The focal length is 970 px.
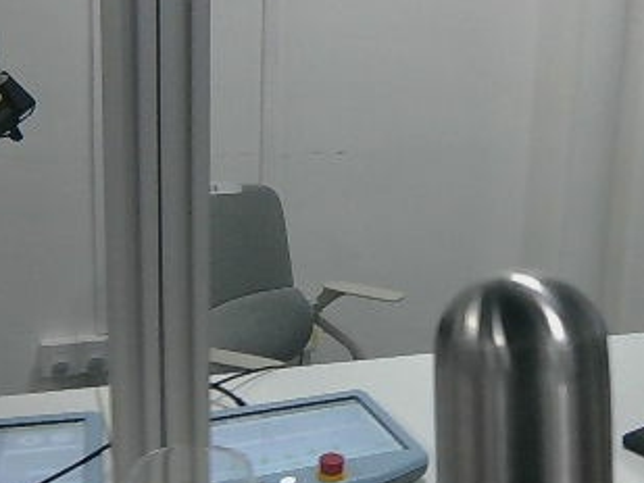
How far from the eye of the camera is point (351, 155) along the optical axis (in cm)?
271.9

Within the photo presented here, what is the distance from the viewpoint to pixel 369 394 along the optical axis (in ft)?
4.506

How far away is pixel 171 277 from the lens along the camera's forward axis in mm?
623

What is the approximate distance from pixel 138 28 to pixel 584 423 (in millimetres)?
509

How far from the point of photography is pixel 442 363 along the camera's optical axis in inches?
4.36

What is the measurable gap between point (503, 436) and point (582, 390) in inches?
0.40

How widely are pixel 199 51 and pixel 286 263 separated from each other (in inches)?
67.41

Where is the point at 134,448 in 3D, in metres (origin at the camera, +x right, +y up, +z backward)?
(-0.119, -0.134, -0.652)

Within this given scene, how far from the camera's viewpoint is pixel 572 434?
0.103m

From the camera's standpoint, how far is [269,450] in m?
1.144

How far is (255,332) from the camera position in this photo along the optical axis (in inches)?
85.08

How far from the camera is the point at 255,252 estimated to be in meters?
2.214

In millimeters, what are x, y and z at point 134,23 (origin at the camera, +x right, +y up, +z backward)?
(-106, 125, -573)

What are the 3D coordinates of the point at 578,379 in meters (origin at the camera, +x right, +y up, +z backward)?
(0.028, -0.015, -0.104)

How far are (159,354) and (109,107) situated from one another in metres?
0.159

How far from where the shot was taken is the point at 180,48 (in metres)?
0.583
